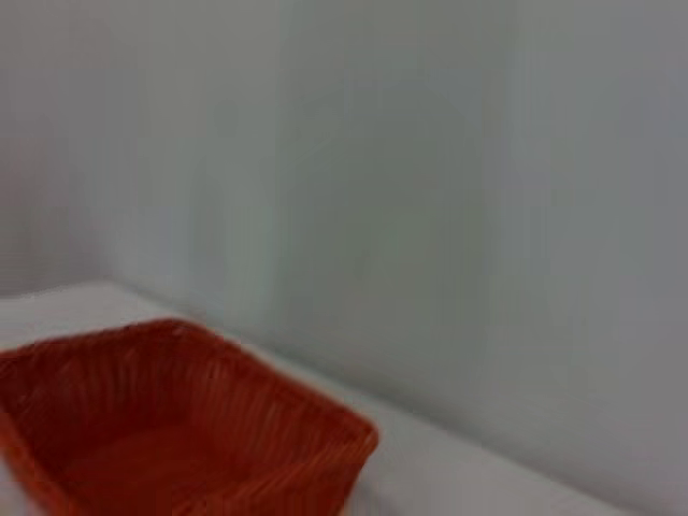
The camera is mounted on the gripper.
Question: please estimate depth for point (563, 435)
A rough figure will do.
Answer: about 567 mm

Question: Does this frame include the orange basket? Yes or no?
Answer: yes

